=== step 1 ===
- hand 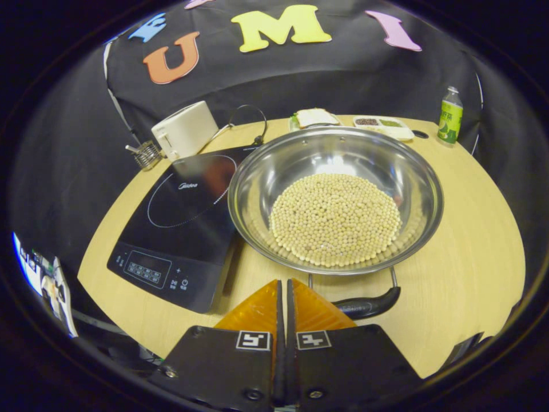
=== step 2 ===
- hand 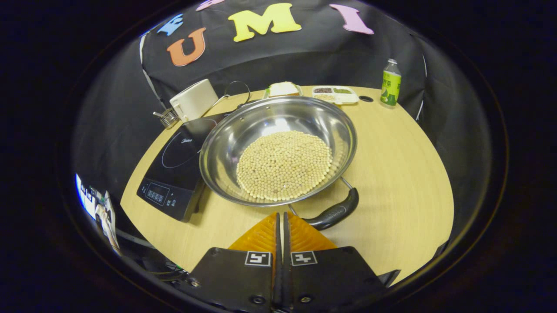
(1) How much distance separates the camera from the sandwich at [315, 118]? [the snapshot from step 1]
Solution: Approximately 45.6 cm.
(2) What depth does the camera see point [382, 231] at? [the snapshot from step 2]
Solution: It's 14.2 cm away.
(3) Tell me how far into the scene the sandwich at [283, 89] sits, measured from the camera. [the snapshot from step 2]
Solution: I'd estimate 46.8 cm.
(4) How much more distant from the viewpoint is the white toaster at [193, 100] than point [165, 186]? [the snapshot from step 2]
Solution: Roughly 22.6 cm farther from the camera.
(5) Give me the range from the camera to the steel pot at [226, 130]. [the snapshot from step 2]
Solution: The depth is 29.8 cm.
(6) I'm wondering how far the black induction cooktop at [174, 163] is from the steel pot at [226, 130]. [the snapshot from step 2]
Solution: It comes to 16.1 cm.
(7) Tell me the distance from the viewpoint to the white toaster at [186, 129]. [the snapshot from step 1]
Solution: It's about 44.4 cm away.
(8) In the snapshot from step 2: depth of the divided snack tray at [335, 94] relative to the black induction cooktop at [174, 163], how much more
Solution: About 14.4 cm further away.
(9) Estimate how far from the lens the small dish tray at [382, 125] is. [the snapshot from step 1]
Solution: It's roughly 40.3 cm from the lens.
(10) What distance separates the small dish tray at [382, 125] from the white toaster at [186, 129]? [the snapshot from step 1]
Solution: roughly 55.9 cm
